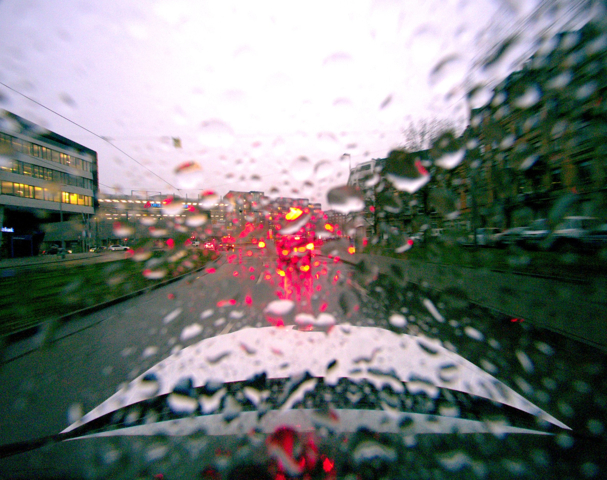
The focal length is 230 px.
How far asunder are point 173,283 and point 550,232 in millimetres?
16661

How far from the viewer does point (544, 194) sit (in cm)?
2393

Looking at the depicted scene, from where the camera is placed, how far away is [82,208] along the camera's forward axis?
46718mm

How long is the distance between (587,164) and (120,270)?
37.7 m

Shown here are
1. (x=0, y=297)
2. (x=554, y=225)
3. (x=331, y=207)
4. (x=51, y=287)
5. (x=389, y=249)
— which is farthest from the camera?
(x=331, y=207)

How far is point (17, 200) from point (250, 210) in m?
39.3

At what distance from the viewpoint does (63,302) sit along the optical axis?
548 centimetres

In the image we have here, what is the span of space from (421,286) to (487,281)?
1727 mm

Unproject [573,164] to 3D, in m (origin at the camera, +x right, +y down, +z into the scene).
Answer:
(25.09, -6.87, 21.46)

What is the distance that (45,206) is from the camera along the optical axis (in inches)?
1589

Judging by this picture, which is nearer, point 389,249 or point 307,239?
point 307,239

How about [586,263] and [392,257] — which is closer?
[586,263]

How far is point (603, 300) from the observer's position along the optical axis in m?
4.20

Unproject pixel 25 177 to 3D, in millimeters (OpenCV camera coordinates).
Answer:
(-46915, -10090, 37709)

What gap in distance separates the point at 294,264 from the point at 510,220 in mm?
31689

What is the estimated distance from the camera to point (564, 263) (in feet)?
23.4

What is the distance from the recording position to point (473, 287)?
19.5 feet

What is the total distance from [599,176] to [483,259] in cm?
2085

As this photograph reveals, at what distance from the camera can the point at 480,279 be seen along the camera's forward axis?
6.77m

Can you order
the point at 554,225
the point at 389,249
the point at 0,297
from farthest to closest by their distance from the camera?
the point at 389,249, the point at 554,225, the point at 0,297

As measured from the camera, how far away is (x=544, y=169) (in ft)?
79.0

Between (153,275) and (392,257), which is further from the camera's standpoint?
(392,257)

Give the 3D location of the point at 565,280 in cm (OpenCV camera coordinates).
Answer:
(645, 104, 567)
